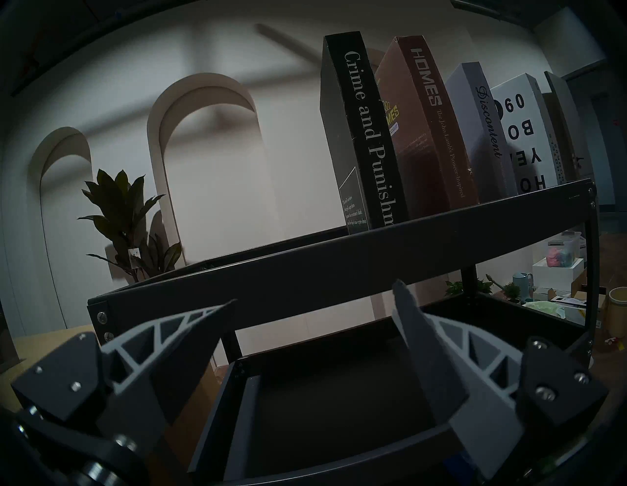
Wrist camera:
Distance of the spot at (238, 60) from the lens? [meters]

1.57 m

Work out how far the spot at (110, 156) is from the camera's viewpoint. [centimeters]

149 cm

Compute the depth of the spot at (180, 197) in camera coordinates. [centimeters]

175 cm

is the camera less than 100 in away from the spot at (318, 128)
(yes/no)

yes

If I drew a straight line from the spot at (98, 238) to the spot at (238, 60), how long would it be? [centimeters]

174 cm

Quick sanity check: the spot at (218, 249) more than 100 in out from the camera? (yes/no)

no

